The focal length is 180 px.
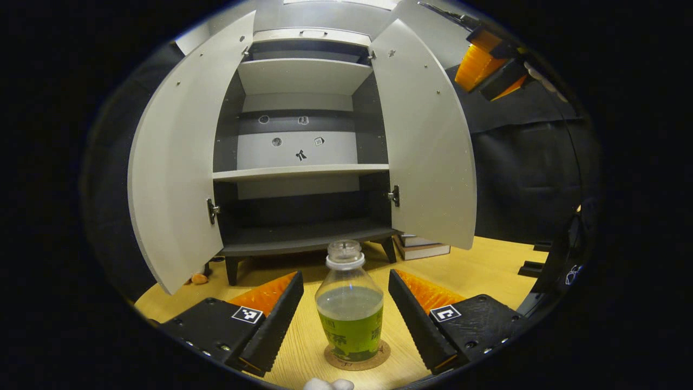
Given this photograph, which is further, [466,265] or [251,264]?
[251,264]

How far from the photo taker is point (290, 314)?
0.096m

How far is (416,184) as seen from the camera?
14.26 inches

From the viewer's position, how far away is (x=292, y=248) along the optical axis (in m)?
0.369

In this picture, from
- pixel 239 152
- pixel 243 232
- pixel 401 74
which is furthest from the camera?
pixel 239 152

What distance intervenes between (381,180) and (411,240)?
0.782 ft

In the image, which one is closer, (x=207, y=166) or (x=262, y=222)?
(x=207, y=166)

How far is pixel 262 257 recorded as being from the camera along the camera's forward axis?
549 millimetres

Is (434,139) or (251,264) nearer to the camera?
(434,139)

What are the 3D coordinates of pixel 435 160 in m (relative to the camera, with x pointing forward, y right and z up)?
(0.298, 0.174, 0.080)

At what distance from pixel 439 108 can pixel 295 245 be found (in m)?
0.456

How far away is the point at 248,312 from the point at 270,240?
0.378 meters

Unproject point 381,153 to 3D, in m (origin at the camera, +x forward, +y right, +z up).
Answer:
(0.504, 0.109, 0.150)

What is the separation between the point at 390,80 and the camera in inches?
14.97

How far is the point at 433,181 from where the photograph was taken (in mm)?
309

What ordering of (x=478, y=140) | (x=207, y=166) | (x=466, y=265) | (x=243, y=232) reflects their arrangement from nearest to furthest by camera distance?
(x=207, y=166) < (x=466, y=265) < (x=243, y=232) < (x=478, y=140)

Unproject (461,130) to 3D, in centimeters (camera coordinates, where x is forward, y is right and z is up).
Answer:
(22.5, 19.4, 12.8)

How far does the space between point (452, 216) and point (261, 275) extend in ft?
1.703

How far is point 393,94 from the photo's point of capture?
15.18 inches

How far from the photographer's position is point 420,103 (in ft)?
0.988

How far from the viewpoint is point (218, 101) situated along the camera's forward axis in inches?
10.80

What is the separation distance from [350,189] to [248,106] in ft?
1.921

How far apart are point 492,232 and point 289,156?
1.280 m
